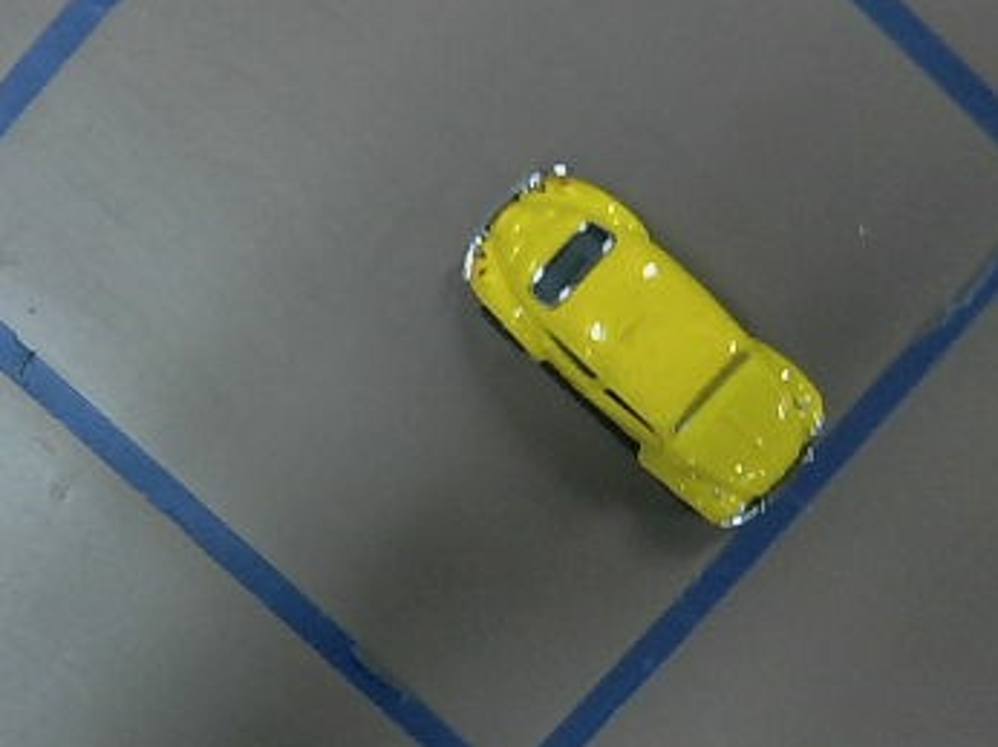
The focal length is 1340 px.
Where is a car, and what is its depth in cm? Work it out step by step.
Pixel: (569, 275)
Edge pixels: (500, 212), (785, 478)
Size in pixels = √((785 − 500)² + (478 − 212)²) = 390 px
True size ≈ 10.8 cm
Distance = focal length × true size ÷ size in pixels = 1340 × 10.8 ÷ 390 = 37.1 cm
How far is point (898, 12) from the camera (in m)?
0.385
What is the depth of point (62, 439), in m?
0.387
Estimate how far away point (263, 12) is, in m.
0.381
